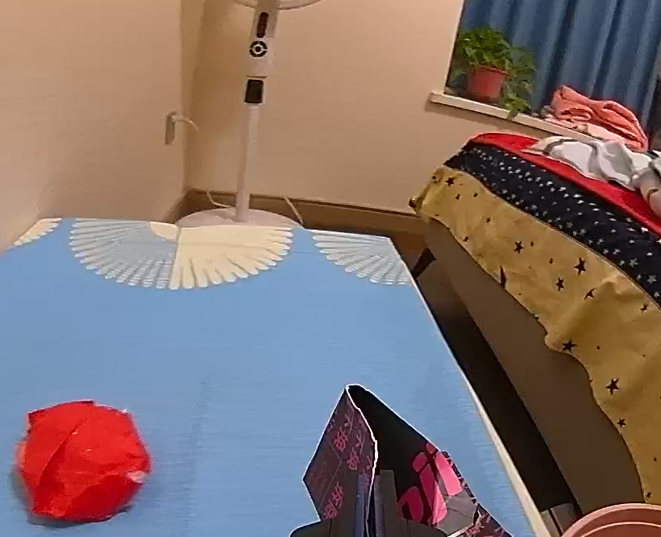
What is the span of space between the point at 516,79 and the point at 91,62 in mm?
1629

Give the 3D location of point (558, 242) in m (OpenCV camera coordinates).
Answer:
(0.325, -0.047, 0.666)

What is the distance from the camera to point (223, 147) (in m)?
1.54

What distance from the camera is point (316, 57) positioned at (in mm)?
1438

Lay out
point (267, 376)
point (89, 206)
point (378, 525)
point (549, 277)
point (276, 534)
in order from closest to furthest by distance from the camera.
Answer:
point (378, 525) → point (276, 534) → point (267, 376) → point (549, 277) → point (89, 206)

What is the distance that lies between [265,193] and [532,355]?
3.677 feet

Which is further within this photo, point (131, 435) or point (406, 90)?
point (406, 90)

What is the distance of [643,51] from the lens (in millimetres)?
1990

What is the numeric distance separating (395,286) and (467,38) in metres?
1.55

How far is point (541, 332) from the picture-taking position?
2.215 feet

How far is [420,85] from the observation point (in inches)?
59.50

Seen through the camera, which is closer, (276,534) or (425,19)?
(276,534)

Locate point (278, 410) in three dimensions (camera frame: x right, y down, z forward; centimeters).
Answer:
(-3.5, 9.2, 31.6)

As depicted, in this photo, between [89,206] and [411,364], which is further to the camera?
[89,206]

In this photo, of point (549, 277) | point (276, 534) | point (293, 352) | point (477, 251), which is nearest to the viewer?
point (276, 534)

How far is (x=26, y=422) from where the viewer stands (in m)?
0.26

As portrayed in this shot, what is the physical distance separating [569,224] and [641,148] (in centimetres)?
137.8

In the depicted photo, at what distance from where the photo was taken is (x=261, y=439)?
28.8 centimetres

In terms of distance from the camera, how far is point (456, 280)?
103.1 cm

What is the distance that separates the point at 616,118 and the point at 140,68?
1.62 m

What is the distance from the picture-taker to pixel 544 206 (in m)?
0.72

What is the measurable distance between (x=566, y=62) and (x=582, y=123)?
58.7 centimetres

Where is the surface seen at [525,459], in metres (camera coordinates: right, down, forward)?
(0.339, 0.324, 0.771)
